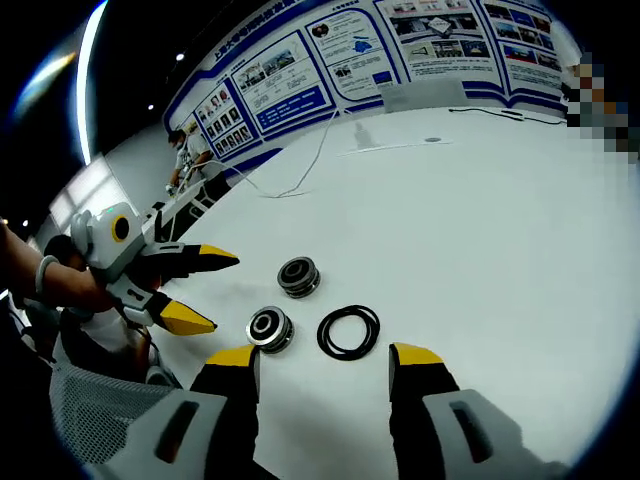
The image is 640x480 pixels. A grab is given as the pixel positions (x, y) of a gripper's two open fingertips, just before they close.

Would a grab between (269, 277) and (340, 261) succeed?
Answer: Yes

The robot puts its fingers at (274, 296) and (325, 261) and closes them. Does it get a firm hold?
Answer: Yes

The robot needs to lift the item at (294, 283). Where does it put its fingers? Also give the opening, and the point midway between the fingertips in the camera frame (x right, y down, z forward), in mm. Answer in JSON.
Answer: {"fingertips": [[276, 296], [325, 263]], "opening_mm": 64, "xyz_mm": [-24, 35, 219]}

